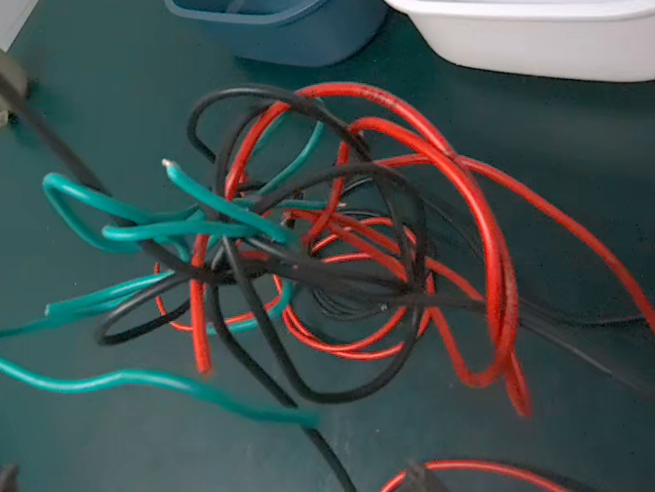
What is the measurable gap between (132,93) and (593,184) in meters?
0.35

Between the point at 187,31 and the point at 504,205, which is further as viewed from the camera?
the point at 187,31

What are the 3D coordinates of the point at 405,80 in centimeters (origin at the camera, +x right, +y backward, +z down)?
(4.3, -34.0, -9.3)

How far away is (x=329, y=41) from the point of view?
33.6cm

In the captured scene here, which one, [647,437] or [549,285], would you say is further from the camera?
[549,285]

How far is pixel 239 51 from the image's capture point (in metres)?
0.39

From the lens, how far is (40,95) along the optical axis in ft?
1.73

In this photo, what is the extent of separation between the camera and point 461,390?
27.0 centimetres

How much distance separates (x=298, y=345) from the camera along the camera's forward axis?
309 millimetres

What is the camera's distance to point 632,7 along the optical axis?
22.5 centimetres

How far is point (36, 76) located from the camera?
1.802 ft

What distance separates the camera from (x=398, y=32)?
354mm

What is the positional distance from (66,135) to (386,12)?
0.31 metres

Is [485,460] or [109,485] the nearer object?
[485,460]

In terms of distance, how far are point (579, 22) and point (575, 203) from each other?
75 mm

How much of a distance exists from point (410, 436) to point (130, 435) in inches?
6.55

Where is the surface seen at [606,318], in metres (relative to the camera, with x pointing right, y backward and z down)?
(0.106, -0.258, 0.025)

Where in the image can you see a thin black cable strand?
(342, 475)
